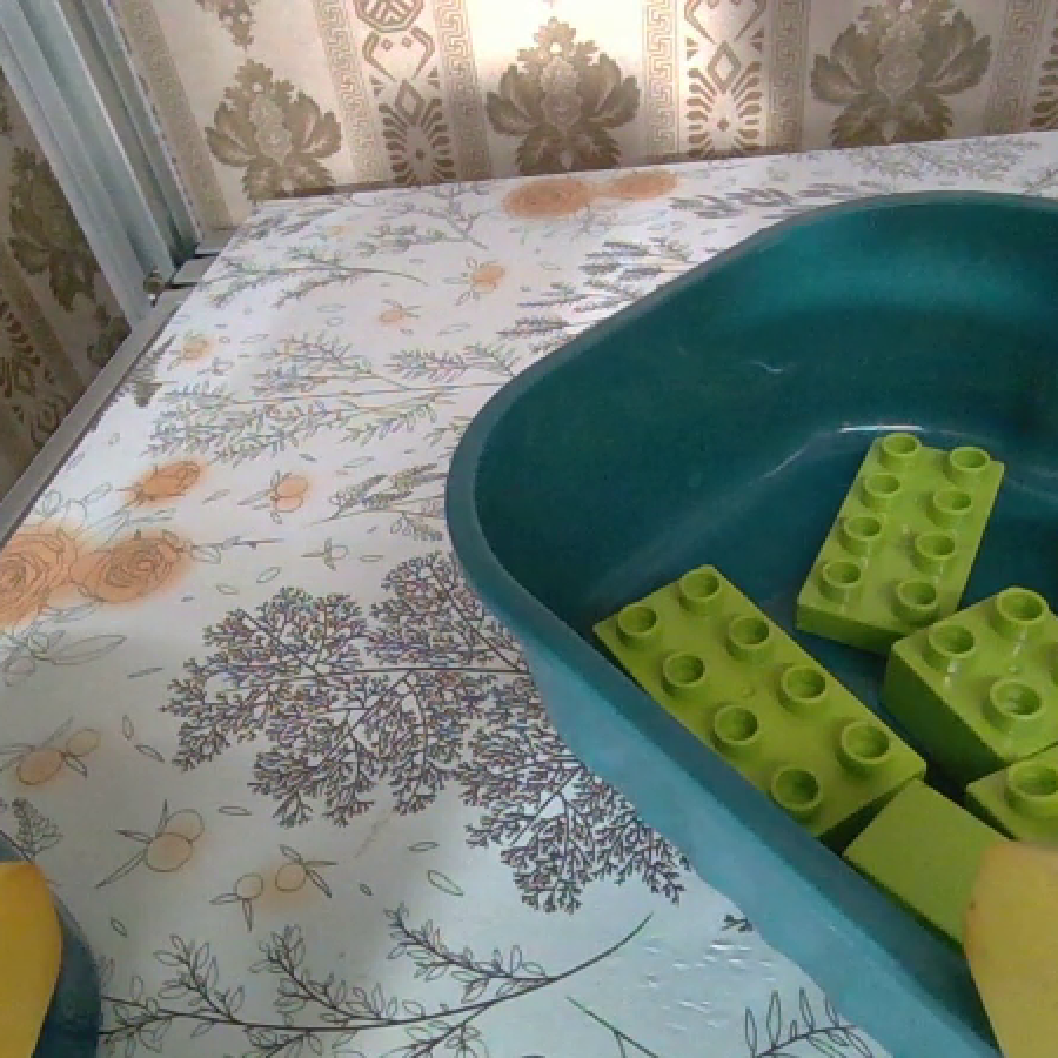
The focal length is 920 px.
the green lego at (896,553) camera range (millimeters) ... 205
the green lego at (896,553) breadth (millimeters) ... 29
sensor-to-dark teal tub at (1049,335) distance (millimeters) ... 206
